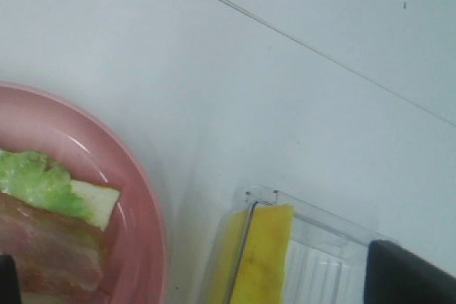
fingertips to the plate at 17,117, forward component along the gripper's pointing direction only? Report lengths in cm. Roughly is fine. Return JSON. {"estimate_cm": 17}
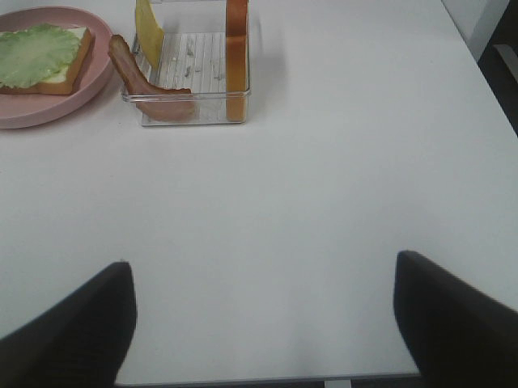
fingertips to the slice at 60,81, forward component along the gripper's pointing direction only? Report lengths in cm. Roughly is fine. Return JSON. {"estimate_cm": 37}
